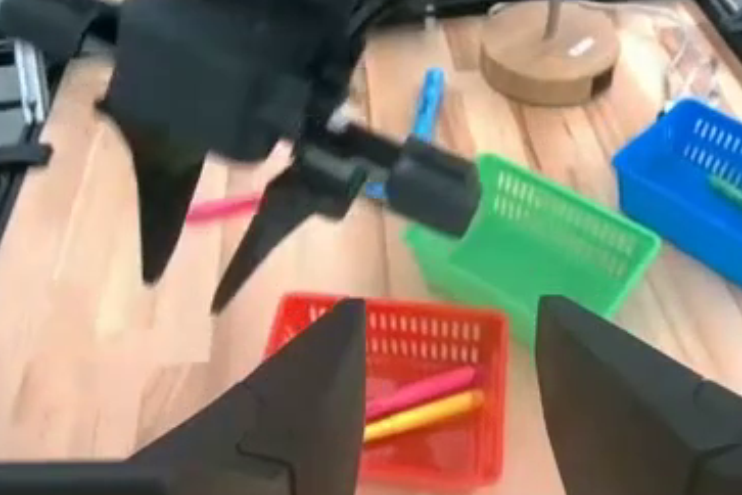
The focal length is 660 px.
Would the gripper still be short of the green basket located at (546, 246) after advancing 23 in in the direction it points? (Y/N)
N.
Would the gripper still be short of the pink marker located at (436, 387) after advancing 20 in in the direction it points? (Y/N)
N.
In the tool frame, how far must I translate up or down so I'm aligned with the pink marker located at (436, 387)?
Down 8.3 in.
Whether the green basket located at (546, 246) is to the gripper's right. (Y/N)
Y.
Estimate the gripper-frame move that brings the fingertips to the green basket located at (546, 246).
Right 4.4 in, then down 6.3 in, then forward 15.5 in.
